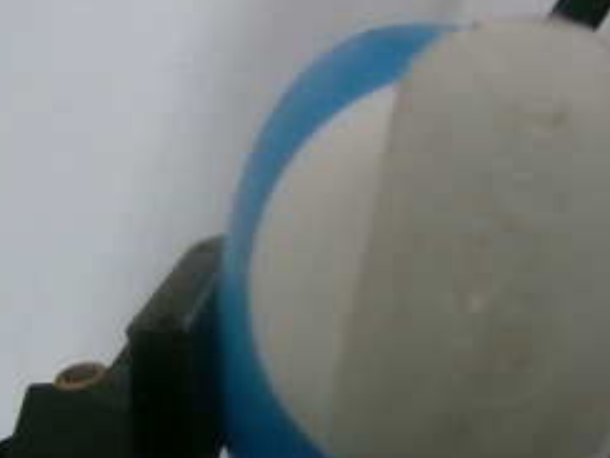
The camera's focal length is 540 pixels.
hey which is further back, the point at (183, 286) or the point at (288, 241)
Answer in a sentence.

Between the point at (183, 286) and the point at (288, 241), the one lying at greater depth is the point at (183, 286).

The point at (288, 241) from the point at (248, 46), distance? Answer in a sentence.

The point at (248, 46) lies at a distance from the point at (288, 241) of about 0.275 metres.

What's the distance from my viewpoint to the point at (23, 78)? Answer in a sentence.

Looking through the camera, the point at (23, 78) is about 0.331 metres away.

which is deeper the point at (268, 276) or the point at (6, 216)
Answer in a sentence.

Seen from the camera, of the point at (268, 276) and the point at (6, 216) the further one is the point at (6, 216).

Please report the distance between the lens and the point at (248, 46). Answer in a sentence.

In camera coordinates, the point at (248, 46) has a depth of 0.316 metres.

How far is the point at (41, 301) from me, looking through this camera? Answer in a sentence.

In this image, the depth of the point at (41, 301) is roughly 0.323 metres.

